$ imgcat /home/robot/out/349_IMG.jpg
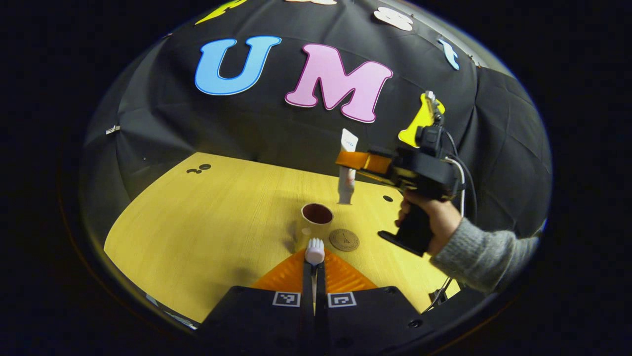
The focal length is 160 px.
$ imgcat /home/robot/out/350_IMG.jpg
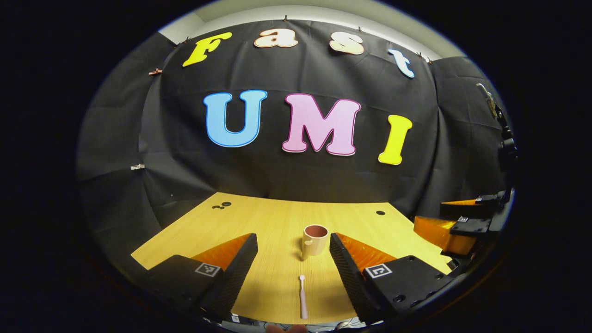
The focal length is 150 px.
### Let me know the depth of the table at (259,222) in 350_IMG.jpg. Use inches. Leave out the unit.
22.8

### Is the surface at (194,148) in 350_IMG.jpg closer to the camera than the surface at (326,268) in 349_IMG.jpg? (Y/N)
N

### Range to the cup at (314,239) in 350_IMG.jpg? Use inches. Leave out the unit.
14.9

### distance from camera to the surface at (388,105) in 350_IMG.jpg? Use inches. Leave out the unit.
22.9

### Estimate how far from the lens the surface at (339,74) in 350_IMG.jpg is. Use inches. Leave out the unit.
21.8

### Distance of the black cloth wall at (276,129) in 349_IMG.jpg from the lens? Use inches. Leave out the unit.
22.5

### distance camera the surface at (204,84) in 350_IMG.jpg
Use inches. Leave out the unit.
20.9

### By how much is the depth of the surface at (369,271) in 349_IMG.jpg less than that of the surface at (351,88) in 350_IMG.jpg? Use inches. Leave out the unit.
10.1

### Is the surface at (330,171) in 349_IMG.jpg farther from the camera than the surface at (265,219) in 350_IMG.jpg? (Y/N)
Y

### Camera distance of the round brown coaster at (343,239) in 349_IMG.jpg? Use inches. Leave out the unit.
16.2

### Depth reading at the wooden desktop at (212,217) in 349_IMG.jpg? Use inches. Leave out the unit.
13.9

